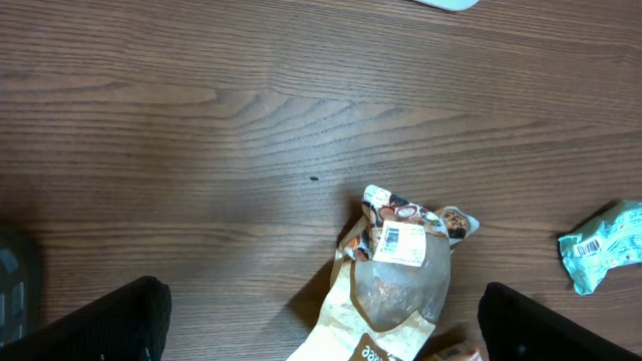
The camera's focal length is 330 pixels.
the teal packet from gripper fingertips (centimeters): 43.6
